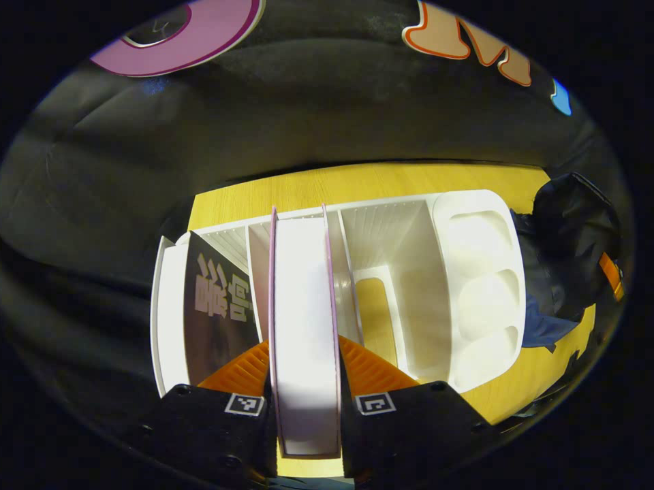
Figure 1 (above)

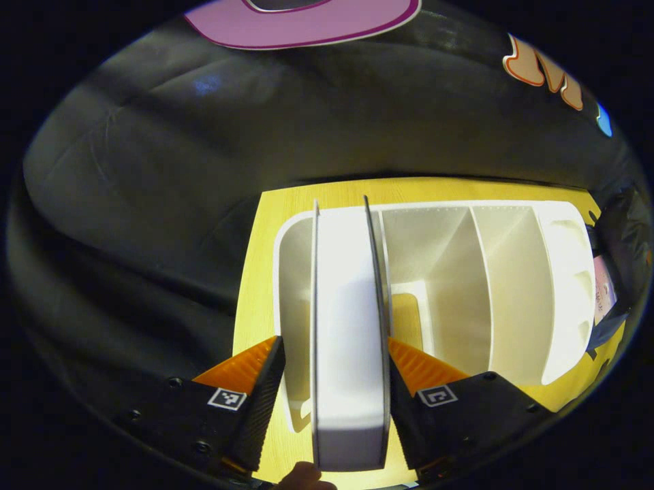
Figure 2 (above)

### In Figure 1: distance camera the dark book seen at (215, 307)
I'd estimate 128 millimeters.

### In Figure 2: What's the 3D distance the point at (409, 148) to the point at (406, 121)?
Somewhere around 72 millimeters.

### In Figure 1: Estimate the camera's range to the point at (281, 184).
It's roughly 429 millimeters from the lens.

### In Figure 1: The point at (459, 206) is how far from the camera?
173 millimeters.

